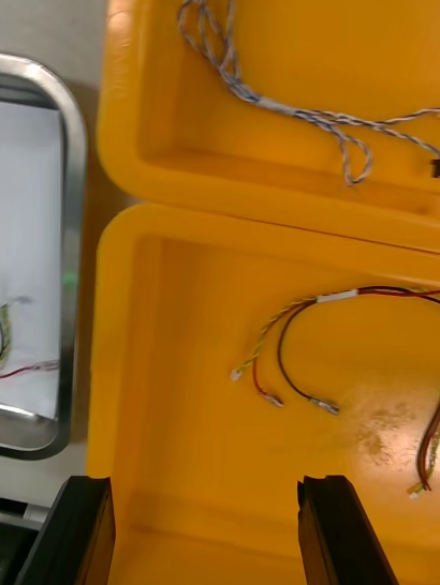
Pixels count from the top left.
Range to pixel 45,447, in cm?

28.9 cm

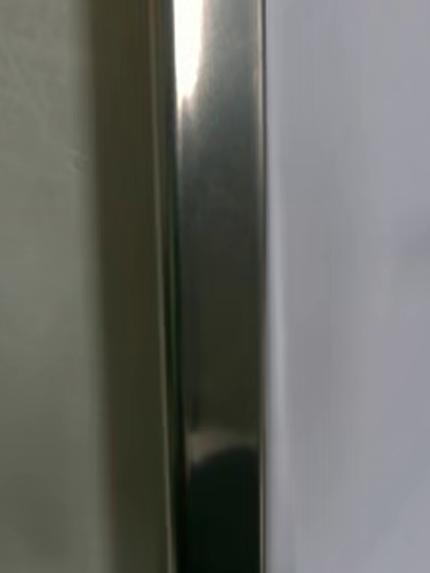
Range to pixel 383,211, in cm?

11.1 cm

